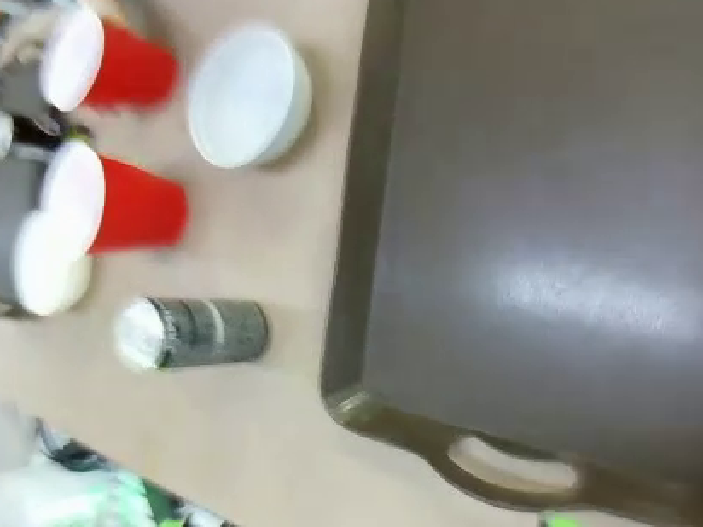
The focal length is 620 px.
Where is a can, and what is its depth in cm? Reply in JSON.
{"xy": [193, 333], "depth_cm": 42.9}
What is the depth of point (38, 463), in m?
0.920
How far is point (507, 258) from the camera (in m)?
0.375
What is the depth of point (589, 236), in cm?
34.4
